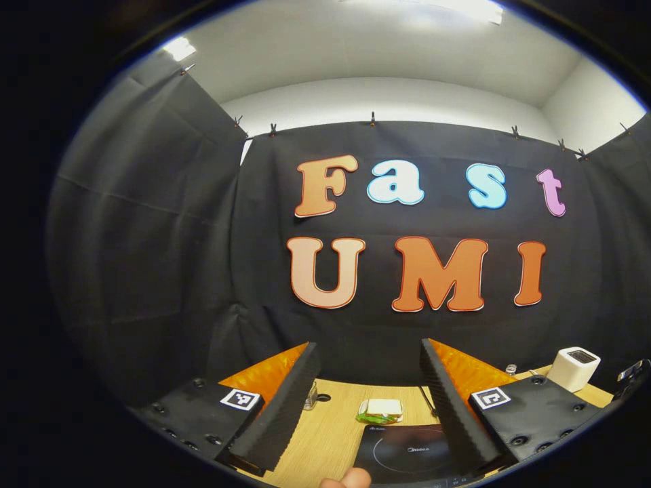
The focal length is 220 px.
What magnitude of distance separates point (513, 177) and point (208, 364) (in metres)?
1.55

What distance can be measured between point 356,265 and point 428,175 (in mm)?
517

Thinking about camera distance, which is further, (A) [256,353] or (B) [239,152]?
(B) [239,152]

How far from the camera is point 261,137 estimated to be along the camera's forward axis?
1119 mm

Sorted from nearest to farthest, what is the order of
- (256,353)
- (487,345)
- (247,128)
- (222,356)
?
(487,345) < (222,356) < (256,353) < (247,128)

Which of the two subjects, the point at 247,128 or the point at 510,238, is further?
the point at 247,128

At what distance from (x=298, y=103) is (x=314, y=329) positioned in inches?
59.09

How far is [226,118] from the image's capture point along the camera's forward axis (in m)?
0.84

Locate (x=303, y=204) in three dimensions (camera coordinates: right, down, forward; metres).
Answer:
(-0.102, -0.199, 0.950)

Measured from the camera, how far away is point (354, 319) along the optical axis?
0.78 m

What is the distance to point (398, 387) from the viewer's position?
25.71 inches

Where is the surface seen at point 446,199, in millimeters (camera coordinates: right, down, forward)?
(466, -203, 736)

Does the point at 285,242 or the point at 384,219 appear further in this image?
the point at 285,242

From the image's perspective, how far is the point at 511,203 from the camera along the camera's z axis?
0.63m

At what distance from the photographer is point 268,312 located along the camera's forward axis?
0.92 meters

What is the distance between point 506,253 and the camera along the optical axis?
61.0cm

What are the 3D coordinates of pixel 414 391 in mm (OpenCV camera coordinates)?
(309, 652, 599)

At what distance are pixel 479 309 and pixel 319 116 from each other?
4.507 ft

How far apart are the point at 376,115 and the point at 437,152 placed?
447 mm

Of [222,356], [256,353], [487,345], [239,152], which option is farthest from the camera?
[239,152]

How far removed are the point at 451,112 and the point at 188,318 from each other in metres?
1.66

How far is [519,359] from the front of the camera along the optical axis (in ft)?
1.62

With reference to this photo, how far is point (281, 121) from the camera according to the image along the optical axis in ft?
3.78
